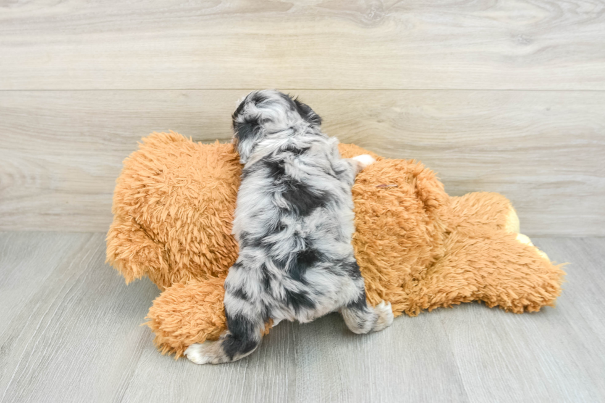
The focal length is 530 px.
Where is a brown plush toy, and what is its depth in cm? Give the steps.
Pixel: (384, 239)
Opposite edges: (113, 224), (563, 273)
Size in pixels = sqrt((563 - 113)**2 + (273 - 224)**2) = 453 px
True size ~ 46.0 cm
Depth = focal length * true size / size in pixels = 530 * 46.0 / 453 = 53.8 cm
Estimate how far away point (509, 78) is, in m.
0.59
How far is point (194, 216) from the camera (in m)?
0.53
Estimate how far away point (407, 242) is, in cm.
52.6
